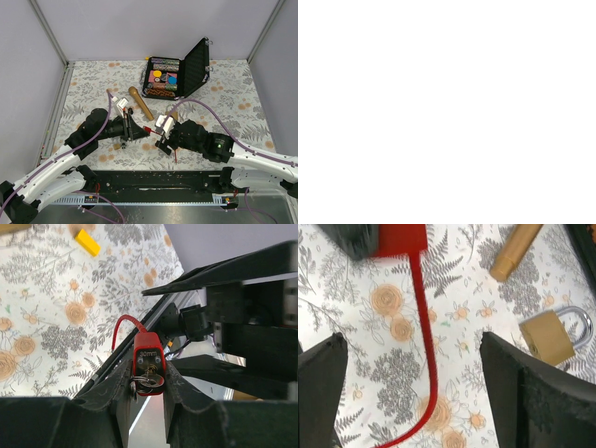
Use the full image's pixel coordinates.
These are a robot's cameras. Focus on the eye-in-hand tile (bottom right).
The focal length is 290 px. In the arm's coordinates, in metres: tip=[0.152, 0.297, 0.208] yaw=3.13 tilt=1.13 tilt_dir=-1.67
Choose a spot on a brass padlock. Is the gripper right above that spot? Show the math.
Brass padlock: pixel (548, 336)
Spot straight below the gripper: (387, 360)
Error right in the image ≈ 0.206 m
Error up in the image ≈ 0.029 m
Image right, in the arm's axes = (cos(yaw), sin(yaw)) = (cos(3.13), sin(3.13)) = (-1.000, 0.012)
Image up, in the arm's axes = (-sin(yaw), cos(yaw)) = (-0.012, -1.000)
Move = error right × image right + error up × image up = 0.206 × (-1.000, 0.012) + 0.029 × (-0.012, -1.000) = (-0.206, -0.027) m
Goal = tip + move = (0.152, 0.297) + (-0.206, -0.027) = (-0.054, 0.270) m
Length of the move = √((-0.206)² + (-0.027)²) = 0.208 m
Lined up (within 0.02 m)? 0.208 ≥ 0.02, so no
